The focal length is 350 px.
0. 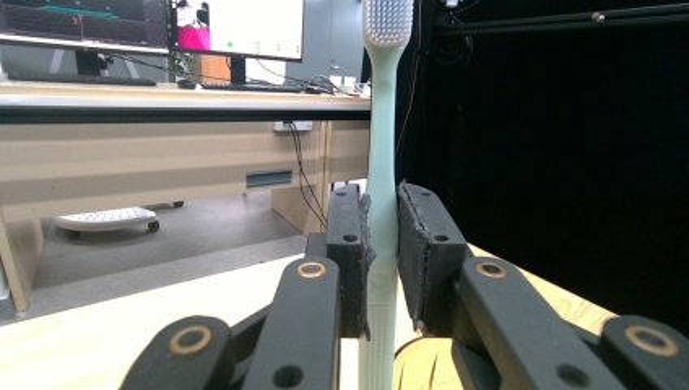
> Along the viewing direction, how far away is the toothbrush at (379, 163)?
11 cm
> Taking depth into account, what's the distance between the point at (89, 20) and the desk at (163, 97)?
71 cm
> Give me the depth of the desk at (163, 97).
106 cm
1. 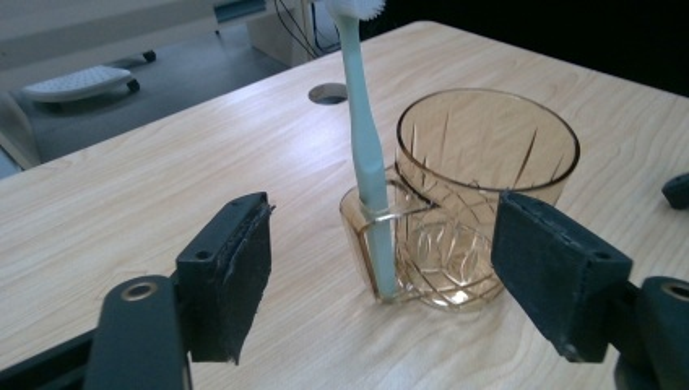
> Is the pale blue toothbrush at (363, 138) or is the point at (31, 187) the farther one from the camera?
the point at (31, 187)
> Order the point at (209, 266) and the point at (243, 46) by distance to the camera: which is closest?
the point at (209, 266)
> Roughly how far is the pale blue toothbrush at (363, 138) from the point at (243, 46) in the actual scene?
225 cm
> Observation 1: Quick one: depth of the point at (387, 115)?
35 cm
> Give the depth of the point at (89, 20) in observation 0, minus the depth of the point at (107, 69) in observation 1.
-34 cm
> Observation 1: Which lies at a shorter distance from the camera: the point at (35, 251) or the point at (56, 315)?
the point at (56, 315)
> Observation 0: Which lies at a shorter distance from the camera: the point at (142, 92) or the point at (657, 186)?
the point at (657, 186)
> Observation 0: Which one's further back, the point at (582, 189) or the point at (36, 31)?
the point at (36, 31)
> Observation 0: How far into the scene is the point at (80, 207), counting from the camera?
125 cm
